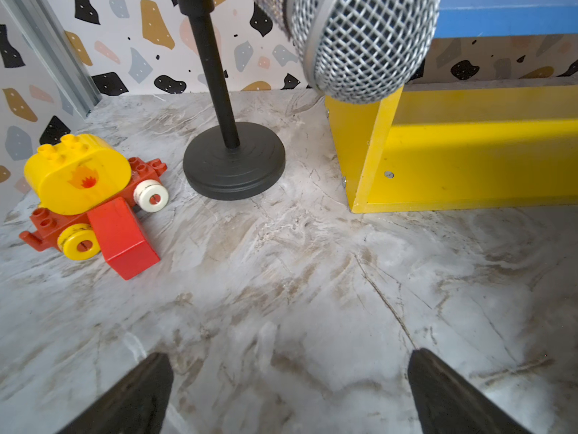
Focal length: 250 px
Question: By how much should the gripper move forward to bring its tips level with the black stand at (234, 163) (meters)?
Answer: Approximately 0.189 meters.

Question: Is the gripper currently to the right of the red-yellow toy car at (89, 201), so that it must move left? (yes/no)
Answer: Yes

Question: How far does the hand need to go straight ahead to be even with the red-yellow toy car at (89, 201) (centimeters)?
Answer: Approximately 12.4 centimeters.

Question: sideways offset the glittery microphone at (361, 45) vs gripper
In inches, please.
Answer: I'd say 0.9 inches right.

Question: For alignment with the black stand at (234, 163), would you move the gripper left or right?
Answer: Going by the photo, left.

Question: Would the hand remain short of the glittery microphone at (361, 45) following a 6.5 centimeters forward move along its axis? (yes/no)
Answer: No

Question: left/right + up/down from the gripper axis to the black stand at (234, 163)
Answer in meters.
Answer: Go 0.059 meters left and 0.026 meters up.

